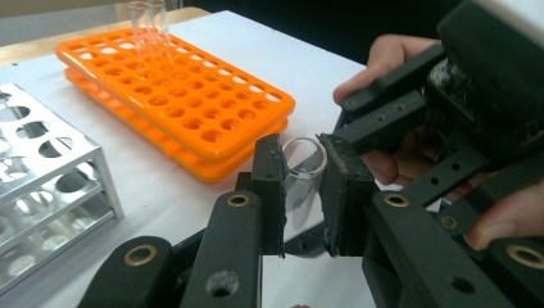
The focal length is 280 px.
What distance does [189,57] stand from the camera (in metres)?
0.320

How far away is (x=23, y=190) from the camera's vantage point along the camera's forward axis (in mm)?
144

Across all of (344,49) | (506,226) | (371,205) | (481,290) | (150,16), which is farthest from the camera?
(344,49)

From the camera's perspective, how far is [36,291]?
0.564 ft

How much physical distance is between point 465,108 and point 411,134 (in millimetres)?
49

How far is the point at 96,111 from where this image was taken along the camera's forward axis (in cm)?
30.3

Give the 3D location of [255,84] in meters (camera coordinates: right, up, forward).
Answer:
(-0.017, 0.075, 0.300)

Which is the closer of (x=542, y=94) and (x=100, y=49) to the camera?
(x=542, y=94)

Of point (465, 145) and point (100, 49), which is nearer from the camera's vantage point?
point (465, 145)

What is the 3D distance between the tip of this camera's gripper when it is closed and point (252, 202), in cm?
4.3

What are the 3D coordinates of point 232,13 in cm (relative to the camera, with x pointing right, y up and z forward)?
(-8.2, 29.7, 58.6)

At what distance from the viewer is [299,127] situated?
337 millimetres

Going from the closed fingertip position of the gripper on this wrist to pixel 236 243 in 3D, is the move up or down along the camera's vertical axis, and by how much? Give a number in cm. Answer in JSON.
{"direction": "down", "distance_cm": 1.7}

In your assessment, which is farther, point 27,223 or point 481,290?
point 27,223

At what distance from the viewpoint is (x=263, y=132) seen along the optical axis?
25.8 cm

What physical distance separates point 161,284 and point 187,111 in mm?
210

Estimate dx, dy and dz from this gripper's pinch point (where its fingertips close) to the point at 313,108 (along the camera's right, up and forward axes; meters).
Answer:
(0.046, 0.063, 0.259)

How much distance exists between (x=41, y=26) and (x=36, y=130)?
1556 mm

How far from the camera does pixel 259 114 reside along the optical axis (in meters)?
0.260

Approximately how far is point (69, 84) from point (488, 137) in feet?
1.318

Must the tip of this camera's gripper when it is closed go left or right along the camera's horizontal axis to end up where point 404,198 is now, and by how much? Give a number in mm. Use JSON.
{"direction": "right", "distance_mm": 26}

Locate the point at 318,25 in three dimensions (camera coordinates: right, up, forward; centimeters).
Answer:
(18.7, 51.5, 110.6)

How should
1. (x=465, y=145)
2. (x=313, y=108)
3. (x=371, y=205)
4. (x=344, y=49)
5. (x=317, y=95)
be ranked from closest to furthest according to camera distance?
(x=371, y=205)
(x=465, y=145)
(x=313, y=108)
(x=317, y=95)
(x=344, y=49)

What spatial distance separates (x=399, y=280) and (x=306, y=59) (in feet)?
1.480

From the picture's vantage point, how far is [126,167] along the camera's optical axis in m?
0.254

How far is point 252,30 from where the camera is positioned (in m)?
0.536

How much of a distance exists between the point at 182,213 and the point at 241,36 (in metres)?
0.384
